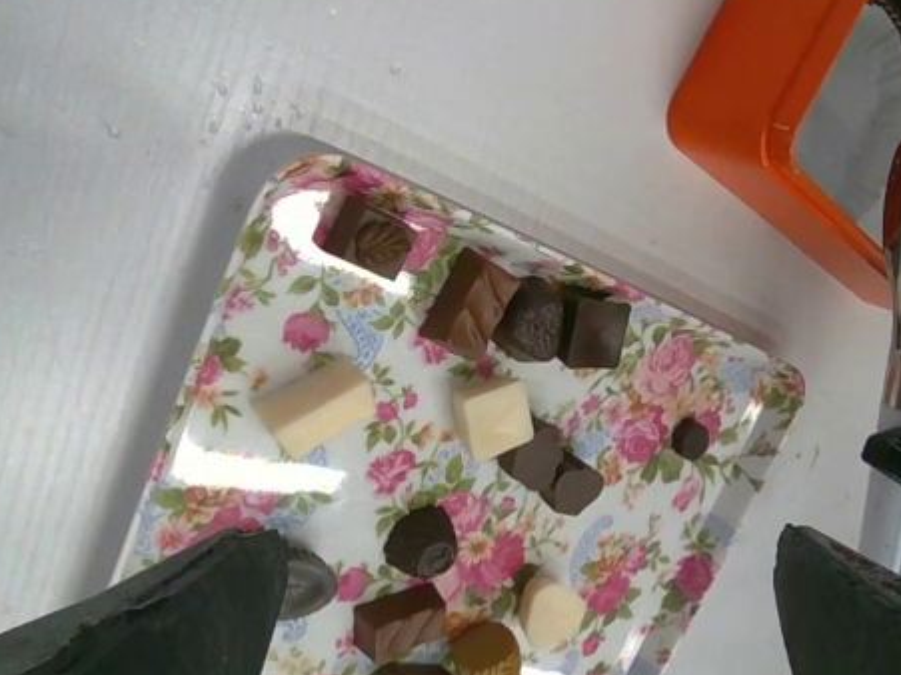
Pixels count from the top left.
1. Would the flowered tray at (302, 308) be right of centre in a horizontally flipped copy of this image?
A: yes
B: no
A
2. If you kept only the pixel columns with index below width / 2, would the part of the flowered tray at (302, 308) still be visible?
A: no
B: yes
B
